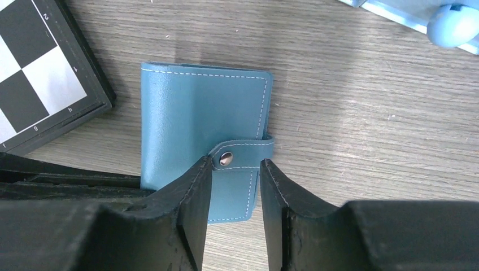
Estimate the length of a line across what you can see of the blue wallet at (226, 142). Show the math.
Actual span ≈ 7.9 cm
Edge pixels: (142, 142), (273, 142)
Span in pixels = 273 - 142 = 131 px
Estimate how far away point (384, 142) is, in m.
0.16
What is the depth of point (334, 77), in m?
0.15
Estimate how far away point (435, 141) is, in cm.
15.5
